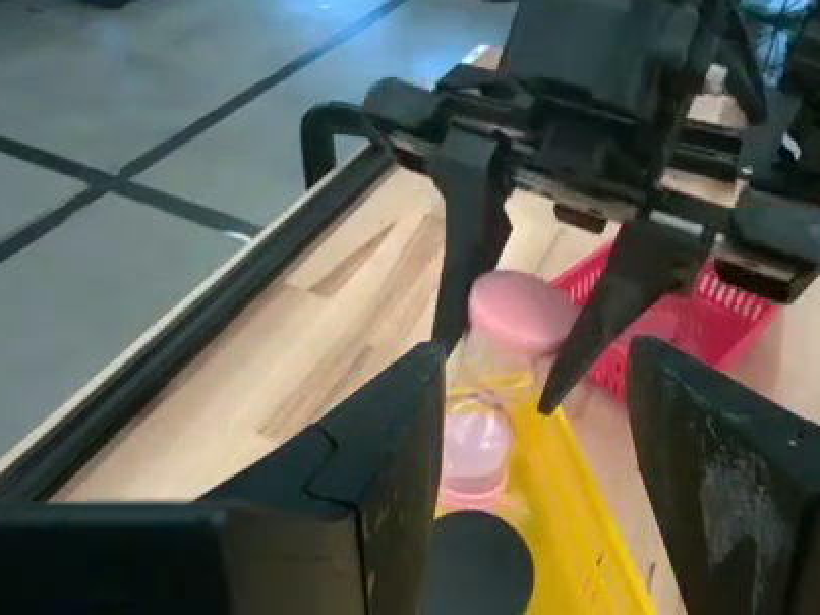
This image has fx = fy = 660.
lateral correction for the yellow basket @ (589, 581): right
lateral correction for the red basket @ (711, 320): right
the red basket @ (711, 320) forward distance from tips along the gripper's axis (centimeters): 33.3
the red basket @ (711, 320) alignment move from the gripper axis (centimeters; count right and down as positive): 15.3, 15.0
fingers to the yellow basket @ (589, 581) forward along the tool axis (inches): 5.7
